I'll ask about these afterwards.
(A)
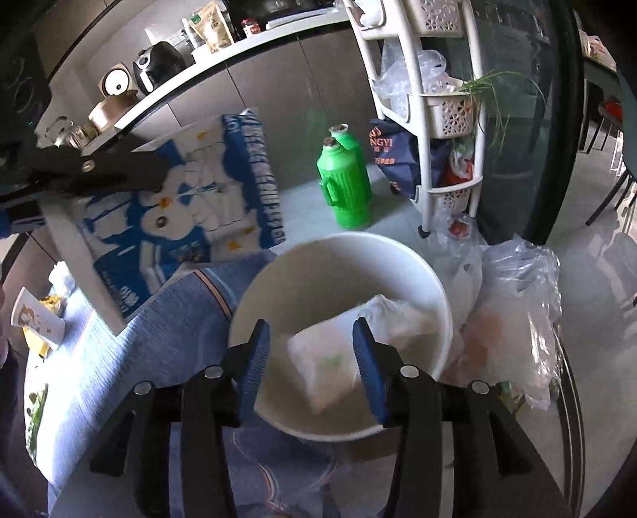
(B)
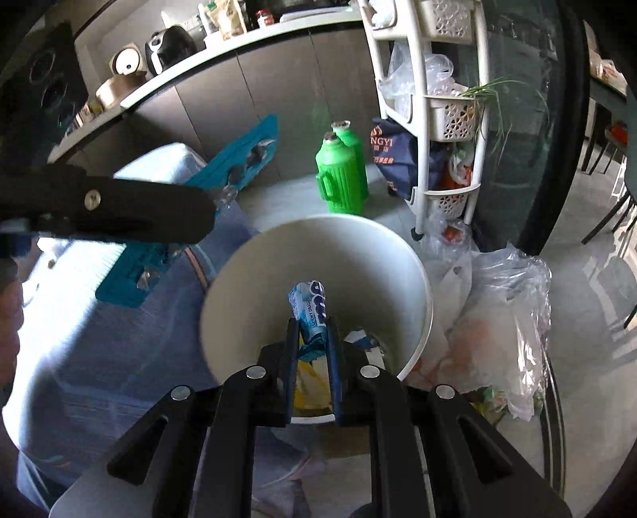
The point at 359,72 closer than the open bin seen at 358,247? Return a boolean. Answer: False
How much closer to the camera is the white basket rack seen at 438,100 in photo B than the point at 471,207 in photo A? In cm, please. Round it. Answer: 26 centimetres
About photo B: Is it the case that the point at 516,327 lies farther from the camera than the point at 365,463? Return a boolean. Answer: False
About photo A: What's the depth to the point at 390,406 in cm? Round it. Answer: 6 centimetres
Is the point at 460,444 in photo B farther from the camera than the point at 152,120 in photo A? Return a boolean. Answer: False
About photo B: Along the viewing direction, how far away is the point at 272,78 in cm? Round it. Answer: 76 centimetres
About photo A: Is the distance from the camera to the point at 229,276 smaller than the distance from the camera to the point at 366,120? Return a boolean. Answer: True
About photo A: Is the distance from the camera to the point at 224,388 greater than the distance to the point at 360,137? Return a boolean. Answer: False
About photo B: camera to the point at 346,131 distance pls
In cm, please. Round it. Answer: 74 centimetres
